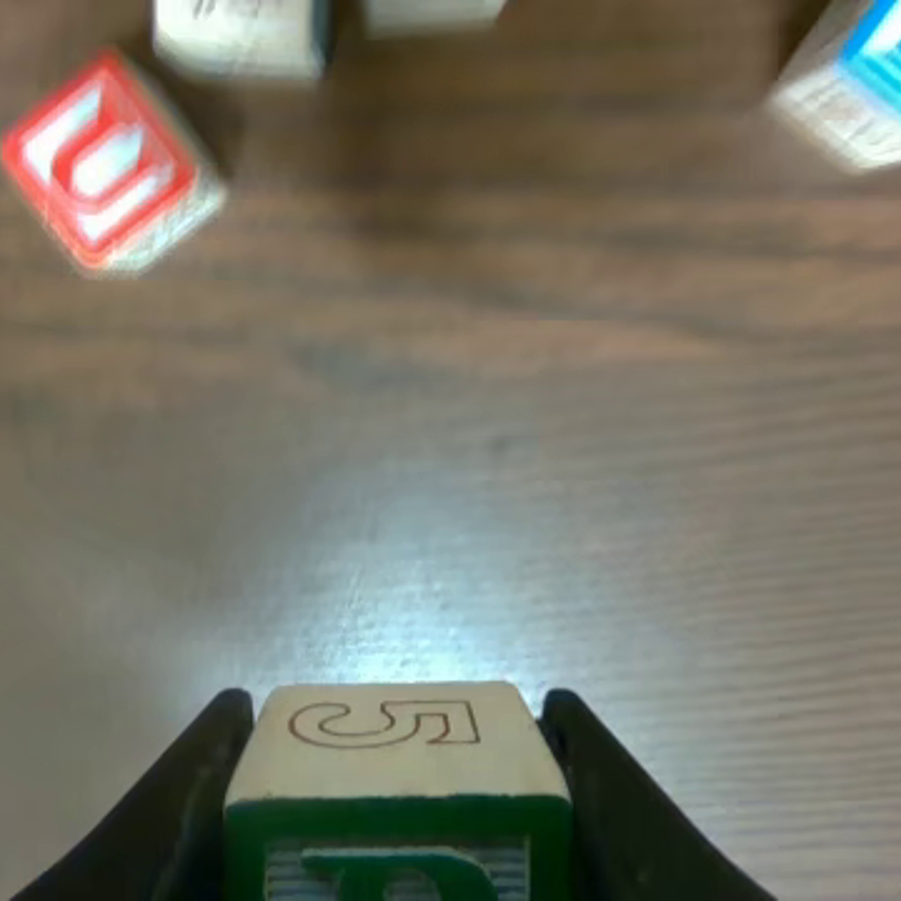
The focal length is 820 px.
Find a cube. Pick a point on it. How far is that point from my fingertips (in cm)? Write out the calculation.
Where the fingertips would meet: pixel (376, 738), depth ≈ 9.5 cm
Cube: pixel (103, 158), depth ≈ 15.8 cm
Ahead = object depth − fingertip depth = 15.8 − 9.5 = 6.3 cm
Right of the fingertips ≈ -5.4 cm
Down from the fingertips ≈ -9.1 cm
Straight-line distance = √(ahead² + right² + down²) = √(6.3² + (-5.4)² + (-9.1)²) = 12.3 cm
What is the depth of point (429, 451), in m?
0.20
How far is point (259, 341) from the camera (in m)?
0.20
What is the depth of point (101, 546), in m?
0.21
